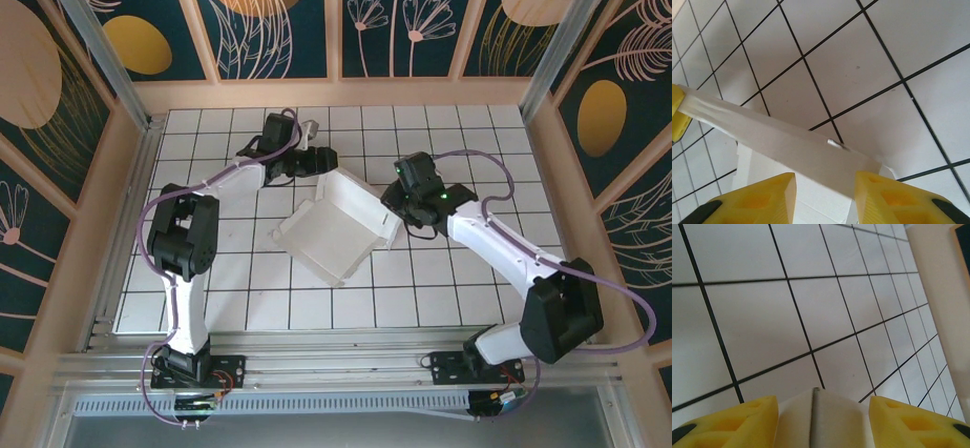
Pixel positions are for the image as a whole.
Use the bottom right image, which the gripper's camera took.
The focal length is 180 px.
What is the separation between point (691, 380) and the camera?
154 millimetres

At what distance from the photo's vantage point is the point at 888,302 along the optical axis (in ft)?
1.329

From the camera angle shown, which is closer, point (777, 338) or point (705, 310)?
point (705, 310)

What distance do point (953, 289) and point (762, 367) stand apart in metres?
0.610

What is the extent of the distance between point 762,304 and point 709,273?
59mm

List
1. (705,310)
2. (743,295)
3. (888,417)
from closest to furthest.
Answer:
(888,417), (705,310), (743,295)

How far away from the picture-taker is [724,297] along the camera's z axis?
0.185 meters

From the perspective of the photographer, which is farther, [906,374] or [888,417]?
[906,374]

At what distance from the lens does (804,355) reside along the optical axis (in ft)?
0.769

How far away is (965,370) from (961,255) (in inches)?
13.76

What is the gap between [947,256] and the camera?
0.543 meters

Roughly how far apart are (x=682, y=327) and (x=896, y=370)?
14.00 inches

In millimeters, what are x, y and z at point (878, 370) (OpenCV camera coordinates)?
(105, 60, 331)

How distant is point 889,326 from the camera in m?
0.387

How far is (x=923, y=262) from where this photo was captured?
0.584 meters

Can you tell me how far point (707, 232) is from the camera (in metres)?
0.186

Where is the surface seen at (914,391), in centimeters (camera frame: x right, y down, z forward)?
(20.5, 11.9, 40.0)
